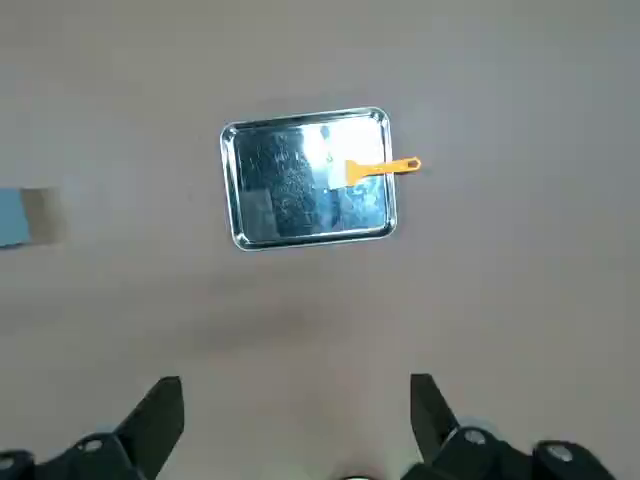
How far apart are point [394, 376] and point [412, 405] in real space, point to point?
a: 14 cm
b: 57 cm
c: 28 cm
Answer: b
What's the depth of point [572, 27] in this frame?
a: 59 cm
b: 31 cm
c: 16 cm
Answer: a
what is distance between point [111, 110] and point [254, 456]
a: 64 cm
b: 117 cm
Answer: a
